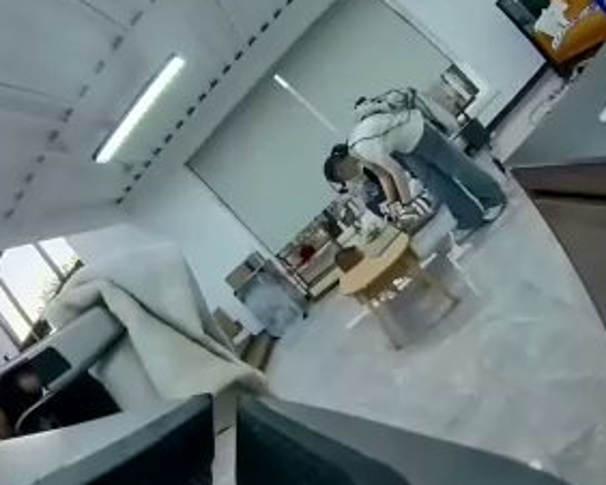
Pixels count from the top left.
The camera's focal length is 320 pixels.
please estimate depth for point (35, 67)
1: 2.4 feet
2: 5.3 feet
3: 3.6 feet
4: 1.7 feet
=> 2
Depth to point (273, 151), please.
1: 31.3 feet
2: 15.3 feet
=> 2
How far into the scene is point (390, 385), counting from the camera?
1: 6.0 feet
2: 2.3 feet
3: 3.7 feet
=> 1
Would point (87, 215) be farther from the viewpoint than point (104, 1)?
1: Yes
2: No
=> 1
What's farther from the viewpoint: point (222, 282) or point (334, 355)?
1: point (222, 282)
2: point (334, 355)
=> 1
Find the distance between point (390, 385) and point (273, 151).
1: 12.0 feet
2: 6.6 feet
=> 1
